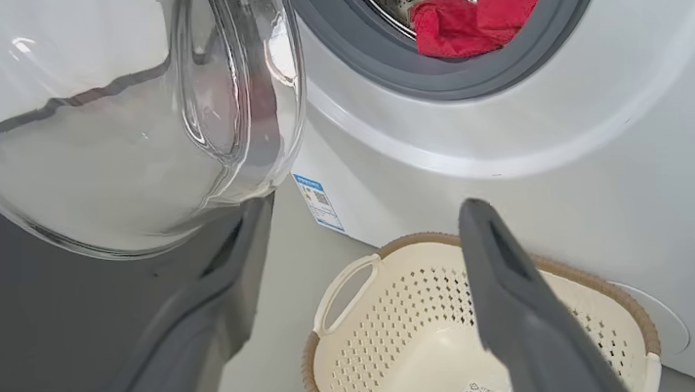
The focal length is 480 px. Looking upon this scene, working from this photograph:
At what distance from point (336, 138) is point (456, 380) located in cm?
33.2

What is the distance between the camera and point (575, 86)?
371 millimetres

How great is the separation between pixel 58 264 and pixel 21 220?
3.1cm

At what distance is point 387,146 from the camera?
1.855 ft

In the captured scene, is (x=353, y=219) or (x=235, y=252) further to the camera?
(x=353, y=219)

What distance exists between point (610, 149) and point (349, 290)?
314mm

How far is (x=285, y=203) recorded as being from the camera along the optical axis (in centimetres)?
96.2

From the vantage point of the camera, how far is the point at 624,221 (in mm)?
403

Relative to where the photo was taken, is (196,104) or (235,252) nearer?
(235,252)

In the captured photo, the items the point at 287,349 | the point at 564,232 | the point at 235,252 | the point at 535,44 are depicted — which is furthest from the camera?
the point at 287,349

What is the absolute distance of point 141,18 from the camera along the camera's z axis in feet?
0.917

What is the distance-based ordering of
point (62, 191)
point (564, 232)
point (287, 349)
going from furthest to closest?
point (287, 349) > point (564, 232) > point (62, 191)

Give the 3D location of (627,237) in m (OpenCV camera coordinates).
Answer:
(0.241, 0.035, 0.412)

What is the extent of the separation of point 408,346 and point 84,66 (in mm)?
511

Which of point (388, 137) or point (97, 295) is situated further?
point (388, 137)

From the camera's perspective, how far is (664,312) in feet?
1.455

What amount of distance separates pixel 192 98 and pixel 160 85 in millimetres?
25

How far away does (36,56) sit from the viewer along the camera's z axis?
23.5 cm

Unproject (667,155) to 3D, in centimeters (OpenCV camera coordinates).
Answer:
(22.9, -2.9, 33.8)

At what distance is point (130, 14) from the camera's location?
0.900 feet

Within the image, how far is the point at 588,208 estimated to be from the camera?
0.418 metres

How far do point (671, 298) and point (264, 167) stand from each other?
37.7 cm

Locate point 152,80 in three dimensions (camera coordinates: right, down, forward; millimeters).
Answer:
(-119, -70, 288)
